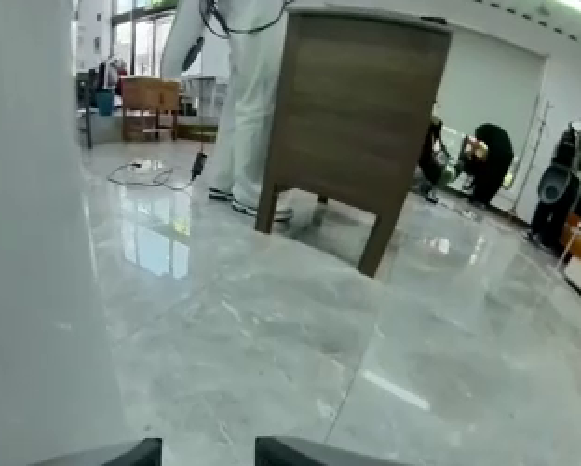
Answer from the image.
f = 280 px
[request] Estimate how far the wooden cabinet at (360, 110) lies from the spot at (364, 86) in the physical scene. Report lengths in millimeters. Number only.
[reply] 70
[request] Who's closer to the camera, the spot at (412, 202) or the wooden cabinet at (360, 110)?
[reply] wooden cabinet at (360, 110)
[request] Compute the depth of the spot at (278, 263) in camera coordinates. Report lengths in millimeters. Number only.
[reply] 890
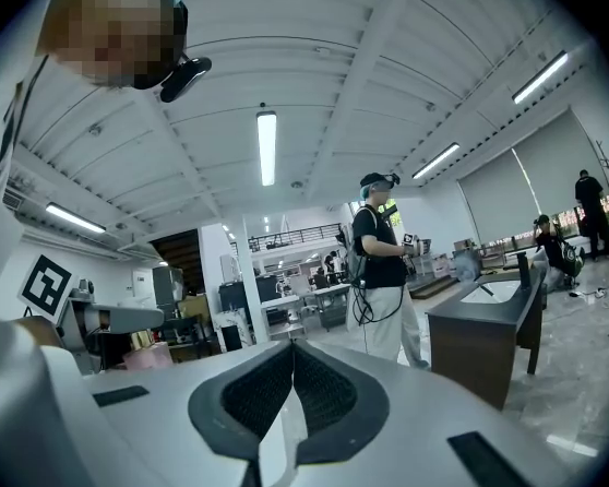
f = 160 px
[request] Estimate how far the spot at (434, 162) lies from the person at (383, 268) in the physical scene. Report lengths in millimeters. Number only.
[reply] 3024
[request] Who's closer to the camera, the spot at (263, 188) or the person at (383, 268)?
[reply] person at (383, 268)
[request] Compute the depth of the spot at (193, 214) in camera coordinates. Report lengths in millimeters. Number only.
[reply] 3044
